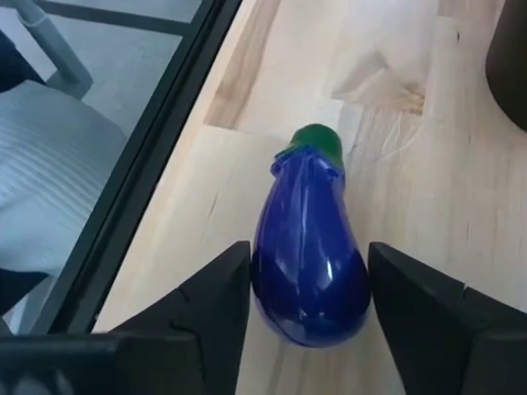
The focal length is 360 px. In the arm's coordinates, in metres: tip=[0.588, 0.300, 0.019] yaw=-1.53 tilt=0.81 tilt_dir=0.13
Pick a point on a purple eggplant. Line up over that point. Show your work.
Purple eggplant: pixel (309, 269)
Going straight down, the gripper lands at: (318, 256)
Offset right in the picture: about -0.002 m
Offset up in the picture: about -0.008 m
Picture right, in the arm's axes = (cos(yaw), sin(yaw)) = (cos(-1.53), sin(-1.53)) = (0.041, -0.999)
Picture up, in the arm's axes = (-sin(yaw), cos(yaw)) = (0.999, 0.041)
Move = offset right * picture right + offset up * picture up = -0.002 * (0.041, -0.999) + (-0.008) * (0.999, 0.041) = (-0.008, 0.002) m
Target = tip + move = (0.588, 0.300) + (-0.008, 0.002) = (0.580, 0.302) m
Length of the move = sqrt((-0.008)^2 + 0.002^2) = 0.008 m
Already lined up (within 0.02 m)? 0.008 < 0.02, so yes
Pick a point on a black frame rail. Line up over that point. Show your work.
Black frame rail: pixel (155, 165)
Going straight down, the gripper lands at: (318, 256)
Offset right in the picture: about -0.064 m
Offset up in the picture: about 0.044 m
Picture right, in the arm's axes = (cos(yaw), sin(yaw)) = (cos(-1.53), sin(-1.53)) = (0.041, -0.999)
Picture up, in the arm's axes = (-sin(yaw), cos(yaw)) = (0.999, 0.041)
Move = offset right * picture right + offset up * picture up = -0.064 * (0.041, -0.999) + 0.044 * (0.999, 0.041) = (0.041, 0.066) m
Target = tip + move = (0.588, 0.300) + (0.041, 0.066) = (0.629, 0.366) m
Length of the move = sqrt(0.041^2 + 0.066^2) = 0.078 m
Already lined up (within 0.02 m)? 0.078 >= 0.02, so no
